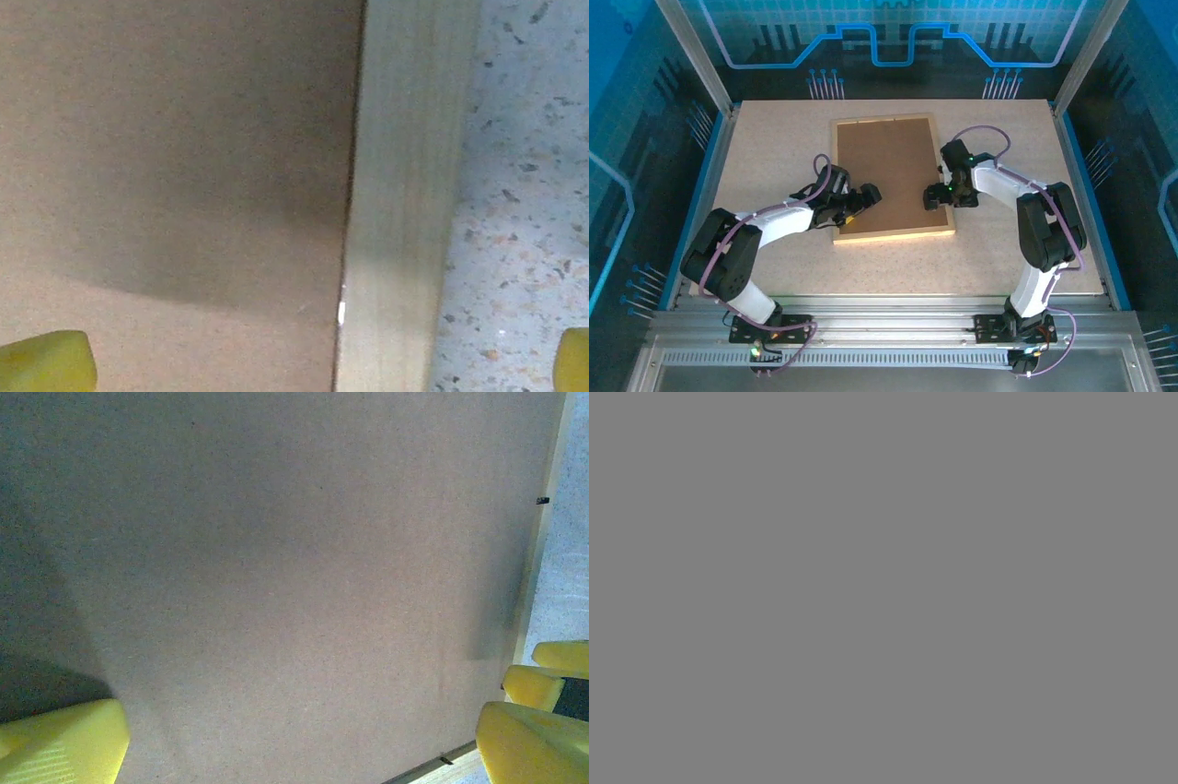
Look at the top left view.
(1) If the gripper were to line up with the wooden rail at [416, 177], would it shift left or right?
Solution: Right
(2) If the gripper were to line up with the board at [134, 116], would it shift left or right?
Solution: Left
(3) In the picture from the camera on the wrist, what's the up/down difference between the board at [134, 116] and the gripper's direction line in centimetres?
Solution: 3.1 cm up
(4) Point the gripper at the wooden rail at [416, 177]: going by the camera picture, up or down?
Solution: Up
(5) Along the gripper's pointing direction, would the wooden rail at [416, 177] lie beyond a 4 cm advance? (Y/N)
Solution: N
